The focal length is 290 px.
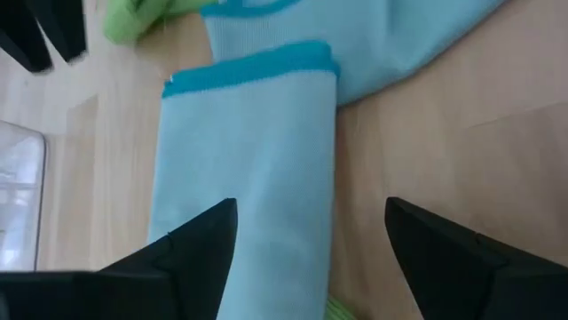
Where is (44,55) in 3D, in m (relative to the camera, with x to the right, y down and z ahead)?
(-0.115, -0.051, 0.136)

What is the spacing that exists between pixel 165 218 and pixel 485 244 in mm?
144

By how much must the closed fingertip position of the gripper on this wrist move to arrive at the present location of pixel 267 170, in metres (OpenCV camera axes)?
(-0.018, -0.016, 0.016)

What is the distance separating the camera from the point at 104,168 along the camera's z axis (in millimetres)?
210

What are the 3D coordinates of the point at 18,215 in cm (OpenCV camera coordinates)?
(-24.8, 4.9, 26.3)

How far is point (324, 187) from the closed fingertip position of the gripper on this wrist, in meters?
0.012

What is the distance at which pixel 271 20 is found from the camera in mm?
148

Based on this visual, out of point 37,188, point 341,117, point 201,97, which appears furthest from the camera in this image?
point 37,188

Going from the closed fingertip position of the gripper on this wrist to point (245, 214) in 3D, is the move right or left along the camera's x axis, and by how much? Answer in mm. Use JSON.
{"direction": "left", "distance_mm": 28}

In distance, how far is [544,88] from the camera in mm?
95

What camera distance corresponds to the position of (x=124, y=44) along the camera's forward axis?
0.222 m

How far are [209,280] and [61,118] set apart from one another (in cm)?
26.3

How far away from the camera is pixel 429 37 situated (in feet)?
0.364

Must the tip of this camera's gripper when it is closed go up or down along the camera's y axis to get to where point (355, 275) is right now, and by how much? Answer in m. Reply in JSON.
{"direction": "down", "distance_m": 0.026}

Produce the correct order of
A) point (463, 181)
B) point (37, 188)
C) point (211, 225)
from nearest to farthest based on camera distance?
1. point (211, 225)
2. point (463, 181)
3. point (37, 188)

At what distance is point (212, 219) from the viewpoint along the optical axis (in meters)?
0.085

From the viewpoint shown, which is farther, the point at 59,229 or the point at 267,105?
the point at 59,229

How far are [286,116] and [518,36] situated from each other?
0.294 feet

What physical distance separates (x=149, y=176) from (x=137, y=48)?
4.06 inches

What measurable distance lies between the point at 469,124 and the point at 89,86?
27.6cm

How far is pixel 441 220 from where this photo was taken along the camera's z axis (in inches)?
3.30

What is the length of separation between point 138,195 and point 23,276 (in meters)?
0.164

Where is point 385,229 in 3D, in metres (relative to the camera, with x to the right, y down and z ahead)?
(0.039, 0.026, 0.112)

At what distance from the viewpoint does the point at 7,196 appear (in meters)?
0.281

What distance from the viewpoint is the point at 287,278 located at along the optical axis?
0.115 metres

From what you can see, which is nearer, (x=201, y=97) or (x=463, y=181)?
(x=463, y=181)

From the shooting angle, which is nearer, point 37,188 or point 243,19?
point 243,19
